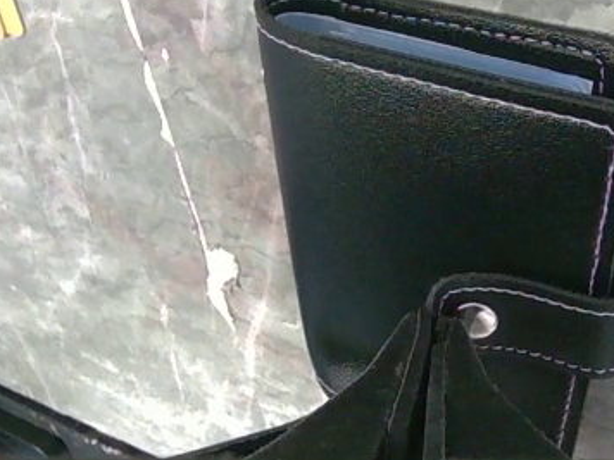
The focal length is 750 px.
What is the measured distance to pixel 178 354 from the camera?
0.909ft

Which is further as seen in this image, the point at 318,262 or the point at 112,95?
the point at 112,95

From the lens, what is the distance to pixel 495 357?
141 millimetres

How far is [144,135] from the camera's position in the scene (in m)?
0.217

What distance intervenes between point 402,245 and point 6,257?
21.8 centimetres

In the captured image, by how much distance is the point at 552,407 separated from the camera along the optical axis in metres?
0.143

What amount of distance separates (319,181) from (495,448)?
7.6cm

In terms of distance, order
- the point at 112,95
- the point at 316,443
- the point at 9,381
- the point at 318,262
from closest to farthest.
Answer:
the point at 316,443 → the point at 318,262 → the point at 112,95 → the point at 9,381

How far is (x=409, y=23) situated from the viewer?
5.21 inches

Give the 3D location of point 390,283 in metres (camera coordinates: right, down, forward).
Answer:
(0.017, 0.011, 0.152)

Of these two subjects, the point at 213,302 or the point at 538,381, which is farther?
the point at 213,302

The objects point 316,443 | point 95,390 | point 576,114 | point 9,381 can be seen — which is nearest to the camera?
point 316,443

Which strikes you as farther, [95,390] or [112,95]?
[95,390]

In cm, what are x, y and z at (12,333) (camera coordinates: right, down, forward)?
(-12.6, 4.6, 36.1)

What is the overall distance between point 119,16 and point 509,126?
11.6 cm

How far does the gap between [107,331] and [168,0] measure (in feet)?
0.513

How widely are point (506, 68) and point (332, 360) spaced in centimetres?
8.5

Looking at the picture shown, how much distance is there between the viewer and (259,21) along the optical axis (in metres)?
0.134

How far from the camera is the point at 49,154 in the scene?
0.253 meters

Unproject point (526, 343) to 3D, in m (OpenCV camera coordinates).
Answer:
(0.040, 0.021, 0.133)

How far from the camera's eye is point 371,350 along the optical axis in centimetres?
16.9

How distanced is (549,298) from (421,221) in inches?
1.09

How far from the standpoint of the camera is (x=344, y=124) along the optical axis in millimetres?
134
